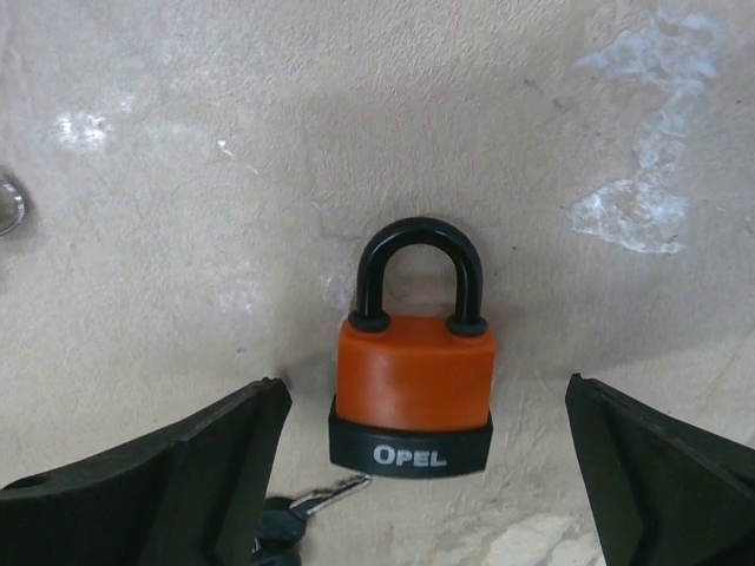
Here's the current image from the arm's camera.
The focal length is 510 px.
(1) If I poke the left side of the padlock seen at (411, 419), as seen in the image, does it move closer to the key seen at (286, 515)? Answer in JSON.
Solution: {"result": "no"}
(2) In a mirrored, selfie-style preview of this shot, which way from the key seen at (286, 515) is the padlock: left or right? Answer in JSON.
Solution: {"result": "left"}
